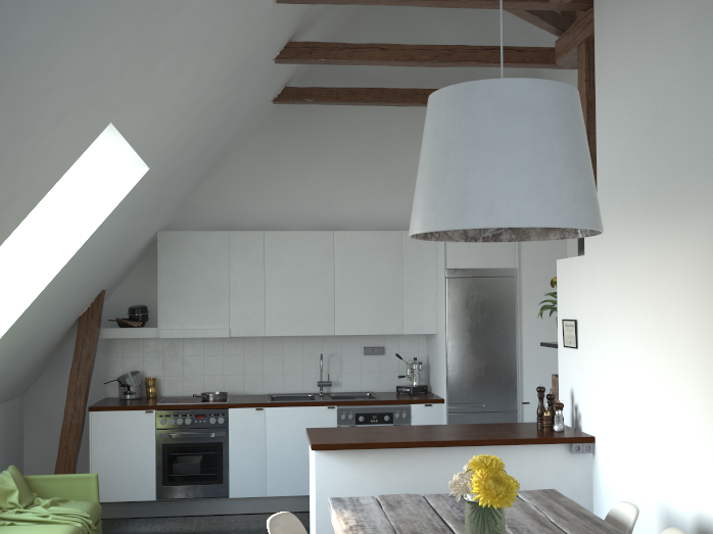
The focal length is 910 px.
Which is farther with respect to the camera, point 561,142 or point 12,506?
point 12,506

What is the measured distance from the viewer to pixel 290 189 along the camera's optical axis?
831cm

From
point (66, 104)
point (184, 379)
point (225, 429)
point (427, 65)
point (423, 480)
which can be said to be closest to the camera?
point (66, 104)

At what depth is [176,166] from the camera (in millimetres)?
6419

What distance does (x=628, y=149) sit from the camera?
4.83m

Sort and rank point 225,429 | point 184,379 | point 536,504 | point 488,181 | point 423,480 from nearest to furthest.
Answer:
point 488,181 → point 536,504 → point 423,480 → point 225,429 → point 184,379

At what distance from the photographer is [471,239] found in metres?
3.61

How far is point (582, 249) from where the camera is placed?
18.3 feet

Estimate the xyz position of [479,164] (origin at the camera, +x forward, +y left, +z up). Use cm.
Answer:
(300, -41, 34)

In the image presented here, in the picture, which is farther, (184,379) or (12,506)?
(184,379)

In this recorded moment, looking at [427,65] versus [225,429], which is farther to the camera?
[225,429]

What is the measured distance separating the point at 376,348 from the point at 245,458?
1625 millimetres

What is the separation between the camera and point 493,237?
11.9ft

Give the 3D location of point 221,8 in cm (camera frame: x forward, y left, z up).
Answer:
(452, 67, 128)

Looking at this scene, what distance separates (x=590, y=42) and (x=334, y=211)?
3318 mm

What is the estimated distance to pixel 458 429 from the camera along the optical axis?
572cm

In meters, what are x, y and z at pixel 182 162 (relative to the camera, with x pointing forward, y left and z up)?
(6.50, 1.24, 0.74)

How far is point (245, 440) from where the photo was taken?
7423 millimetres

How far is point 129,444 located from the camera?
7.33 metres

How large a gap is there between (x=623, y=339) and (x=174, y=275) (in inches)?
162

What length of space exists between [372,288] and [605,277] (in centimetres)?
300

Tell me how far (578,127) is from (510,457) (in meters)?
2.74

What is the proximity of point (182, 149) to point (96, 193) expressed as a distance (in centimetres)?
73
